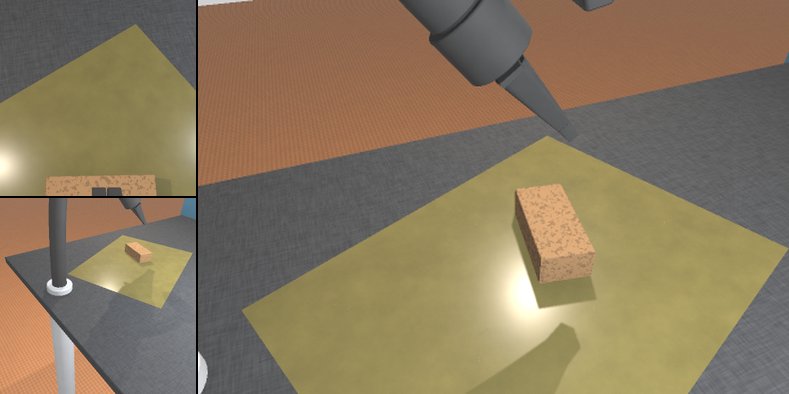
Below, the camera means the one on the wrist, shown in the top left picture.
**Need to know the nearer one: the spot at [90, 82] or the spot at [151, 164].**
The spot at [151, 164].

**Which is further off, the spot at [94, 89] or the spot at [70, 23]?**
The spot at [70, 23].

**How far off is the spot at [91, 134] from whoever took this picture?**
About 0.281 m.

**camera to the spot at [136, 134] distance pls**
About 0.283 m.

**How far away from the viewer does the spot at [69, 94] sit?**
About 0.306 m.

